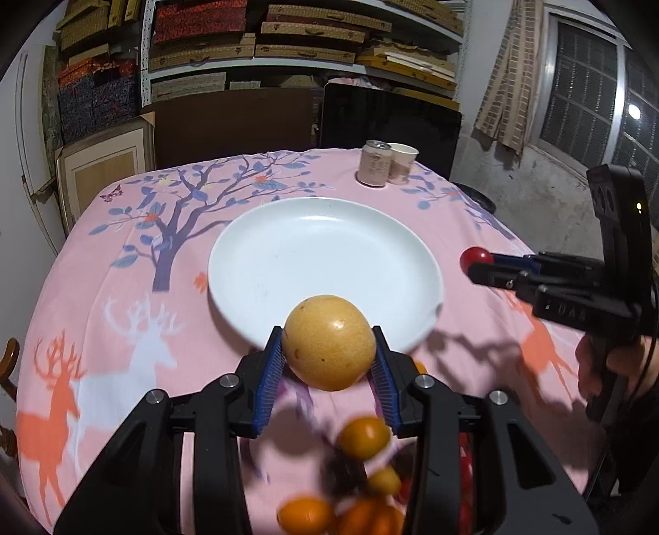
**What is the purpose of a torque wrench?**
A torque wrench is used to tighten fasteners to a specified torque.

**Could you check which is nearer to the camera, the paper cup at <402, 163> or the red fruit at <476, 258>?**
The red fruit.

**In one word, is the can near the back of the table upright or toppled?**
Upright

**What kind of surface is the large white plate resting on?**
The plate is resting on a table covered with a patterned pink cloth.

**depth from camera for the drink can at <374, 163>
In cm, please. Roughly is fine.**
About 47 centimeters.

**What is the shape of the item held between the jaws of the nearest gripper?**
Round, like a ball

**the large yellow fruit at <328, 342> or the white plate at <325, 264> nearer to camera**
The large yellow fruit.

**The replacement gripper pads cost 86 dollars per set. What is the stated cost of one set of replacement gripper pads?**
One set of replacement gripper pads costs 86 dollars.

